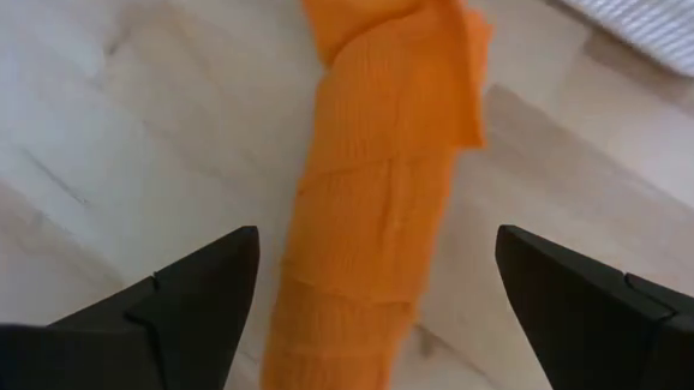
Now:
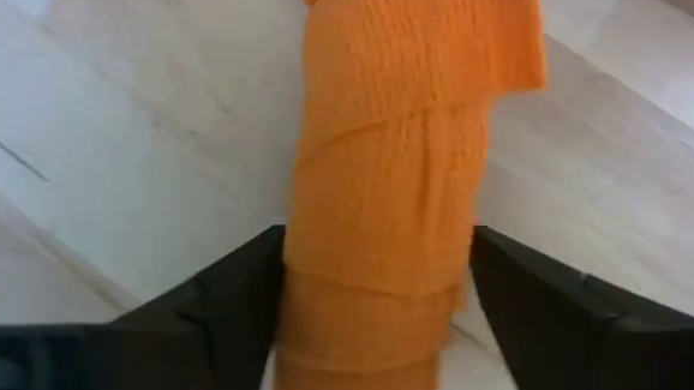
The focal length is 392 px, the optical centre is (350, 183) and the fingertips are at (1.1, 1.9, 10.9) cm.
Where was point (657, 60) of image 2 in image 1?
[606, 116]
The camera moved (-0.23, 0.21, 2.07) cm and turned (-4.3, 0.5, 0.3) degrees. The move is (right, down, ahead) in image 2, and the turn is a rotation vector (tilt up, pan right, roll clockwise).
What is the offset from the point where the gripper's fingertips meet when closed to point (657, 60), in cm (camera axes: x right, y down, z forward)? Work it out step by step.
Same point in image 1: (606, 116)
Lens distortion: small
Without the rotation = (606, 116) rotated by (4.3, -0.5, -0.3) degrees = (605, 84)
Shift in x = 605 - 657 = -52 px
Pixels from centre = 605 - 350 = 255 px
Depth = (focal length · move right - pixels from centre · move ahead) / shift = (392 · (-0.23) - 255 · 2.07) / (-52) = (-90.16 - 527.85) / (-52) = -618.01 / (-52) = 11.9 cm
Right of the camera ≈ 9.5 cm
Down from the camera ≈ -3.8 cm
Offset = (right, down, depth) - fingertips = (9.5, -3.8, 11.9) - (1.1, 1.9, 10.9) = (8.4, -5.7, 1.0) cm
Between the fingers? no
